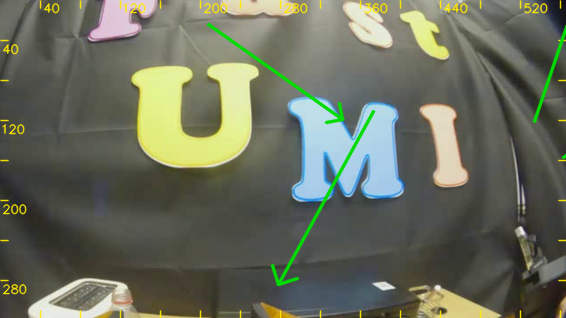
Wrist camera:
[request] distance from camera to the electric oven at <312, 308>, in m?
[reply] 0.385
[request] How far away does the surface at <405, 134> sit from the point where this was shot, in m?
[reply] 0.879
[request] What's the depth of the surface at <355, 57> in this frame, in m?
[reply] 0.915
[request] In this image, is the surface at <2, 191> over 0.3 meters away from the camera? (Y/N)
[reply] Y
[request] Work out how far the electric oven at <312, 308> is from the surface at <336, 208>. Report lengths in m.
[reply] 0.411
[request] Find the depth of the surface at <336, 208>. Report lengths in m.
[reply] 0.772
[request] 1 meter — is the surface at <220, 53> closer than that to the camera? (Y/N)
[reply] Y
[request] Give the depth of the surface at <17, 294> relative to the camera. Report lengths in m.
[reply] 0.464
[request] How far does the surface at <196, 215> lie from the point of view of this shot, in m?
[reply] 0.675
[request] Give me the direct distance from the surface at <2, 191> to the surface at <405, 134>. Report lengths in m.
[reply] 1.282
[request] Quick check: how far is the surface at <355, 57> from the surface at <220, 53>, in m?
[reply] 0.460
